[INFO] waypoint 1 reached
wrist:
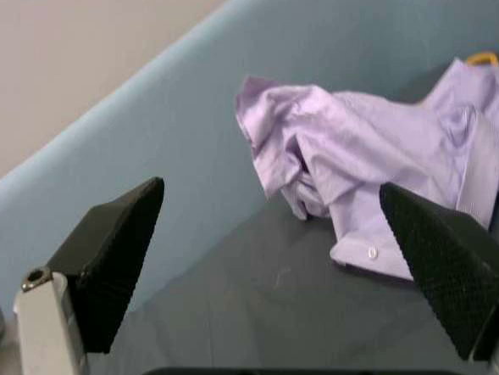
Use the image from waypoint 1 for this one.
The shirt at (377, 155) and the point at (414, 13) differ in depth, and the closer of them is the shirt at (377, 155).
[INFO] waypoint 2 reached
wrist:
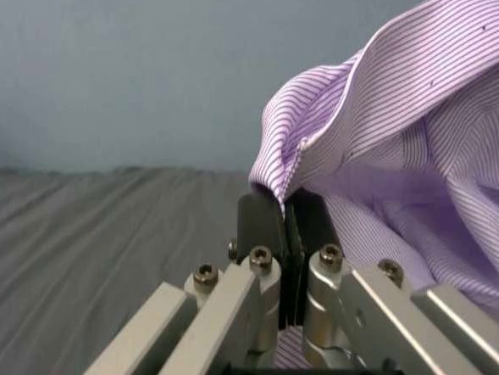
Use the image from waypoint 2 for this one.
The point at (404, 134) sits 0.143 m from the camera.
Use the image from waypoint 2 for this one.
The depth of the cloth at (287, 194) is 0.125 m.
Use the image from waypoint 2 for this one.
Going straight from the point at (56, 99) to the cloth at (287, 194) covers 0.749 m.
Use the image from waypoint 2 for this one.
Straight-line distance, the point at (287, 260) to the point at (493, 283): 0.129 m.
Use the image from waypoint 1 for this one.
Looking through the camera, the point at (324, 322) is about 0.350 m away.
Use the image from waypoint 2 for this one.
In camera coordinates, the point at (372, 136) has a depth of 0.137 m.
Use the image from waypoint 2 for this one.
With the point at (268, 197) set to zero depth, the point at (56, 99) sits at 0.545 m.
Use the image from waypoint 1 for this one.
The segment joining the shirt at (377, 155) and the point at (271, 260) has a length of 0.229 m.
